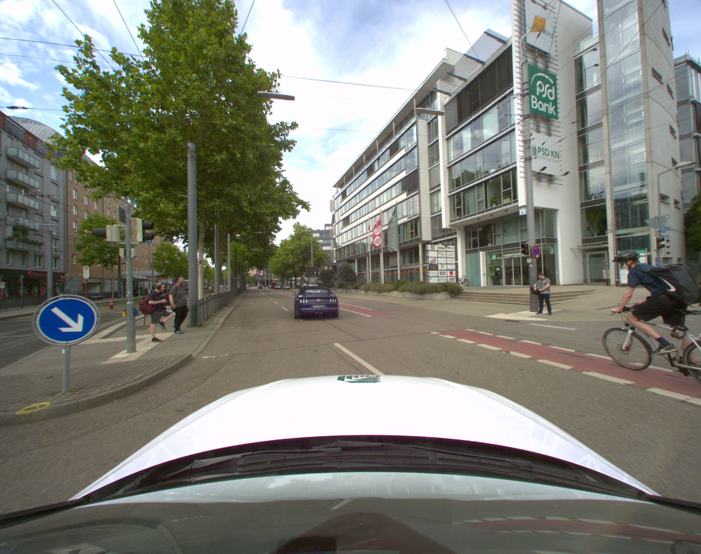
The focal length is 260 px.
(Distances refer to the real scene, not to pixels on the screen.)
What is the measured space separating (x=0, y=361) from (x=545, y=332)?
13.7 metres

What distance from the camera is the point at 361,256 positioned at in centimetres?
5156

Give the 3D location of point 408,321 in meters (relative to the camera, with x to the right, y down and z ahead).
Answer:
(2.06, 1.75, 10.18)

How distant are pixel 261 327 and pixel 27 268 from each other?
4783cm

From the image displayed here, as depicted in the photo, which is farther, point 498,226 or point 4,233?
point 4,233

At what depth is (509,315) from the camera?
11.4 m

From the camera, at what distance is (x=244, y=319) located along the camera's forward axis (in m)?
11.7

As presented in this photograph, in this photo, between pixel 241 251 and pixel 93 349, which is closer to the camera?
pixel 93 349

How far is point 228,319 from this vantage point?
39.6 feet

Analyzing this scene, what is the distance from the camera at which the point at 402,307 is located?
16142mm

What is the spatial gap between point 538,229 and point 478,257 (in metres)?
6.54

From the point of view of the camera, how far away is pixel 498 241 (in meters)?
25.8

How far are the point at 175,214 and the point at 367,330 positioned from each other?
840 centimetres

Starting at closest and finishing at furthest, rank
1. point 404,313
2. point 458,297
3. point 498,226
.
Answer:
point 404,313, point 458,297, point 498,226

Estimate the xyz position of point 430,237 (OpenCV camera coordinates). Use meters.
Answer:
(9.88, -4.93, 34.44)

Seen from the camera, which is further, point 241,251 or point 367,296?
point 241,251

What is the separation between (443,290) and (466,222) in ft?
38.2

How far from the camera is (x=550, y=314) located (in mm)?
11010

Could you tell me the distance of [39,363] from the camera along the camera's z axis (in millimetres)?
5654

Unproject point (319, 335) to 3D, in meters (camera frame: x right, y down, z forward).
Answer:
(-1.05, 1.72, 7.66)

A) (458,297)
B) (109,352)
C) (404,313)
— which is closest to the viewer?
(109,352)

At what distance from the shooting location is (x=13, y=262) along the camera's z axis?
32.9m

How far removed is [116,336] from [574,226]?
30589 mm
